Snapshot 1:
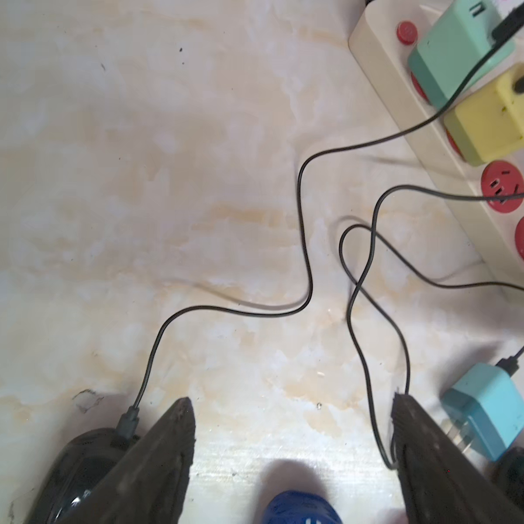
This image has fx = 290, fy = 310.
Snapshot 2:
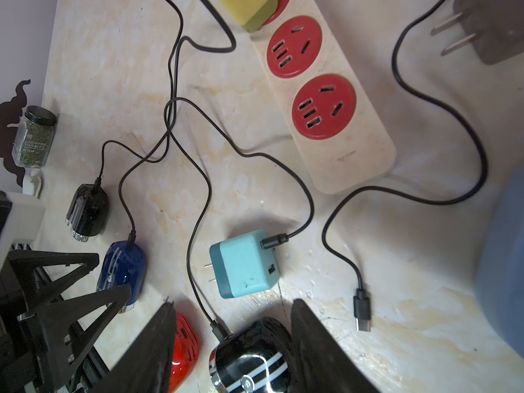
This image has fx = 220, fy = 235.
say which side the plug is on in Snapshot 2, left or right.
right
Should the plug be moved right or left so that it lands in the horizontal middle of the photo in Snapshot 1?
left
